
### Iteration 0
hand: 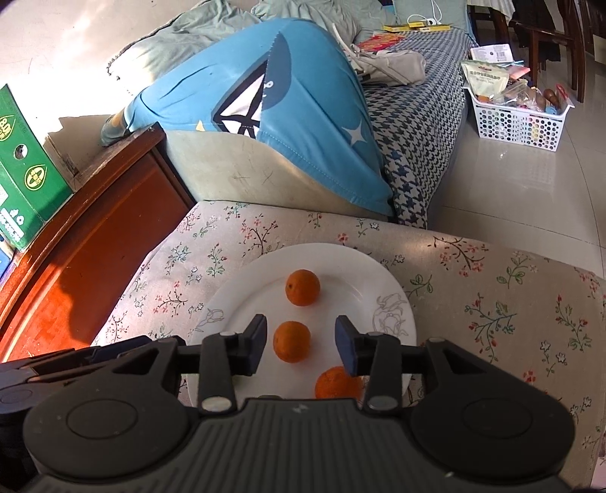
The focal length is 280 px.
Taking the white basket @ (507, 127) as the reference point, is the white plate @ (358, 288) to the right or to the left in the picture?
left
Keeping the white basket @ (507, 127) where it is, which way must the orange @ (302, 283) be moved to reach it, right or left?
right
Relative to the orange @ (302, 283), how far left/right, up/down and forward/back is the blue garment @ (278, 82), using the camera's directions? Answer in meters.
left by 0.020 m, up by 0.174 m, back by 0.024 m

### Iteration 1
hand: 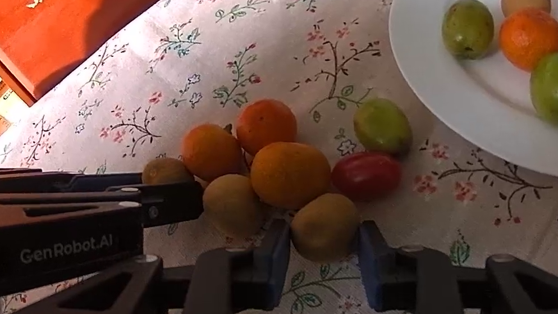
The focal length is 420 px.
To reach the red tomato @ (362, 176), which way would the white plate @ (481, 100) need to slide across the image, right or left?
left
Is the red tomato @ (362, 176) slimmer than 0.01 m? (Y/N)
N
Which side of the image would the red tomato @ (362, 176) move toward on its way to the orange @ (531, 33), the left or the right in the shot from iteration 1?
right
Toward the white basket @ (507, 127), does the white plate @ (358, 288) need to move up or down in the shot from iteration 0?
up
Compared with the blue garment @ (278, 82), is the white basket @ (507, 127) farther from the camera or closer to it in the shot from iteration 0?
farther
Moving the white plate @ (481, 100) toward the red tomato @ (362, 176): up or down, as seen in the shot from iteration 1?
down
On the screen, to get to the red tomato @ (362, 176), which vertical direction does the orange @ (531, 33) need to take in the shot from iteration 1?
down
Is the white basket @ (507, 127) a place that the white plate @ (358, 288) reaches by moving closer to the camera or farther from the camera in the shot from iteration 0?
farther
